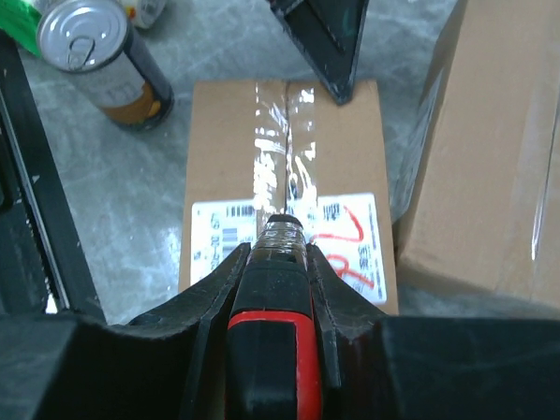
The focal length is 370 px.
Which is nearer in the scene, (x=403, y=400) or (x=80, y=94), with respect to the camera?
(x=403, y=400)

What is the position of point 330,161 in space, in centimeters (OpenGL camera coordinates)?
(3.7, 3.6, -27.2)

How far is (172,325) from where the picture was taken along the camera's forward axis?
72mm

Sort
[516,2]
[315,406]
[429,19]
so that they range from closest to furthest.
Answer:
1. [315,406]
2. [516,2]
3. [429,19]

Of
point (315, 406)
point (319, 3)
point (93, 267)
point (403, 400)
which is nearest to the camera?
point (403, 400)

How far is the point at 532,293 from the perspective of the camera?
0.225 meters

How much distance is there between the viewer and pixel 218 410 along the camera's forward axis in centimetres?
8.2

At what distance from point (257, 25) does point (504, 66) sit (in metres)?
0.265

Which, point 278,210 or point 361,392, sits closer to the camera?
point 361,392

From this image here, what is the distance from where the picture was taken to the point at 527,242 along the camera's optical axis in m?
0.233

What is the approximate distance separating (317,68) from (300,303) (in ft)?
0.721

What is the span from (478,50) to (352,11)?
104 mm

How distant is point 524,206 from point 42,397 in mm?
279

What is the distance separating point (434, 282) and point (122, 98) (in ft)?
0.995

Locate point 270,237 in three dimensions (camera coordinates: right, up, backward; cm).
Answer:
(-0.4, -1.0, -13.7)

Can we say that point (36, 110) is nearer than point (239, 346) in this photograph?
No

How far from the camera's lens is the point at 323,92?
288mm

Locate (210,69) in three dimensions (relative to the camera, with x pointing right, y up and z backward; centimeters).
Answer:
(-7.7, 15.5, -40.5)

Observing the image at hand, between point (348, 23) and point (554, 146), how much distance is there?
168mm

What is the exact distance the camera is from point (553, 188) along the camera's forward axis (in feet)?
0.791

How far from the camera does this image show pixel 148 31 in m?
0.424

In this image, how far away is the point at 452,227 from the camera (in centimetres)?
23.9

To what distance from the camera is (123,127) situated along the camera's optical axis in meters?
0.394
